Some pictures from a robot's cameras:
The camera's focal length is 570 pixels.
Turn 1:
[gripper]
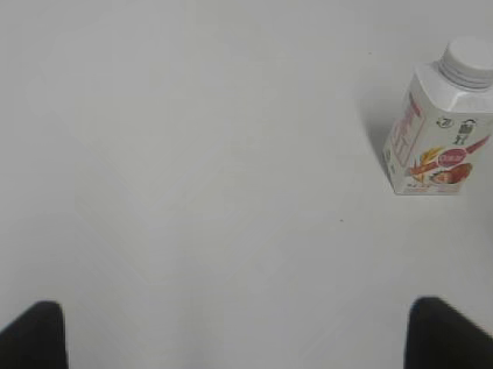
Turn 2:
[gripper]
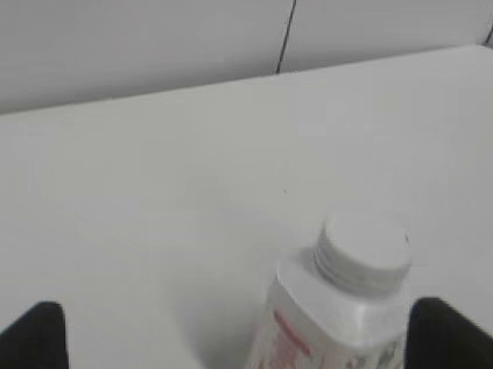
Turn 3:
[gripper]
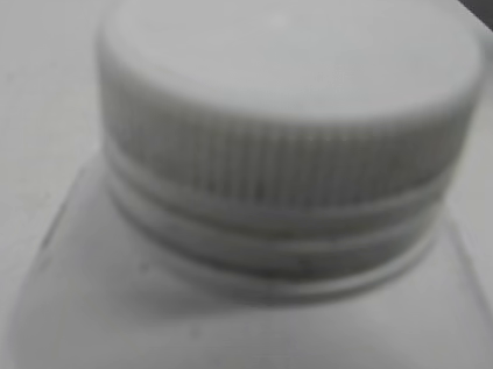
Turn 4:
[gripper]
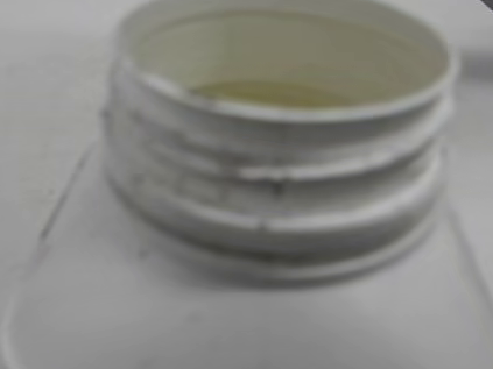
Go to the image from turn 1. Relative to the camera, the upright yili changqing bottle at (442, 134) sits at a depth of 36.7 cm.
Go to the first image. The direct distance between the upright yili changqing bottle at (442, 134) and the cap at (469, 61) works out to 4.8 cm.
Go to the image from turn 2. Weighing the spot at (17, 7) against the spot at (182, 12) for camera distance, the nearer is the spot at (17, 7).
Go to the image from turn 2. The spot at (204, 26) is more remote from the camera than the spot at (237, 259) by 16.6 cm.
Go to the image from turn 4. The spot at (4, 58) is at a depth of 29.8 cm.
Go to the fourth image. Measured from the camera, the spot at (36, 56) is 30.4 cm away.
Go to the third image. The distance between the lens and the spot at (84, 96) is 28.7 cm.
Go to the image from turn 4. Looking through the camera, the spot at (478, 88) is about 30.8 cm away.
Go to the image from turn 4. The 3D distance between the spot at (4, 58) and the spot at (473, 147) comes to 23.8 cm.
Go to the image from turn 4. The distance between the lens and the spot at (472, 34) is 36.8 cm.
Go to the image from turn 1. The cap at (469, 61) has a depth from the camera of 34.4 cm.
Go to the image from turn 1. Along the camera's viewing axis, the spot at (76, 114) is 45.9 cm out.
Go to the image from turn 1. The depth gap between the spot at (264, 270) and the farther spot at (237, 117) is 9.3 cm.
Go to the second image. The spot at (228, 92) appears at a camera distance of 53.8 cm.
